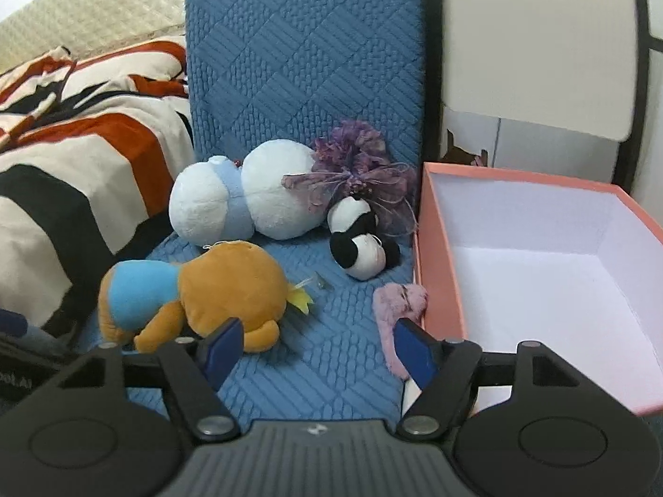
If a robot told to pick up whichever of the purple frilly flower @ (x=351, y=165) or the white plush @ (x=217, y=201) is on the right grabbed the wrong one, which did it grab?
the white plush
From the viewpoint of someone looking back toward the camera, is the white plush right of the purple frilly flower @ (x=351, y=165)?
yes
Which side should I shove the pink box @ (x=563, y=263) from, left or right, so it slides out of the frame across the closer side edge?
left
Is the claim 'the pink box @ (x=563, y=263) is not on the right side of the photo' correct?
no
